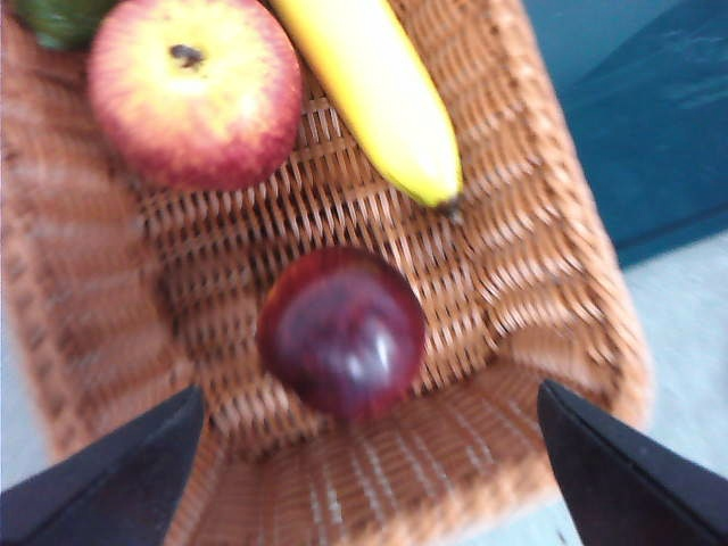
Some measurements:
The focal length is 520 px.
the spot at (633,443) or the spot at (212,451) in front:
the spot at (633,443)
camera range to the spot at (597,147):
25 cm
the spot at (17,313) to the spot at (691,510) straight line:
18 cm
